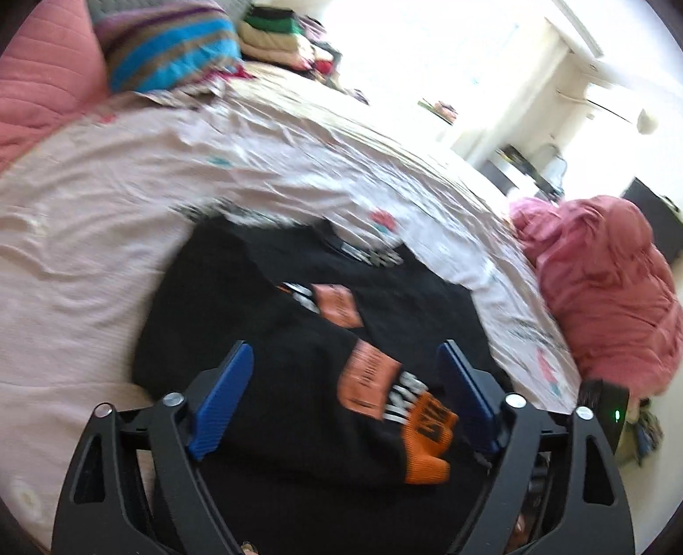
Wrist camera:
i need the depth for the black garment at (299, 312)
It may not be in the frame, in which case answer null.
224 millimetres

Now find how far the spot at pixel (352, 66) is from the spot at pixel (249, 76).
1833 millimetres

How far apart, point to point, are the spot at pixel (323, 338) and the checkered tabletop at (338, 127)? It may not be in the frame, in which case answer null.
null

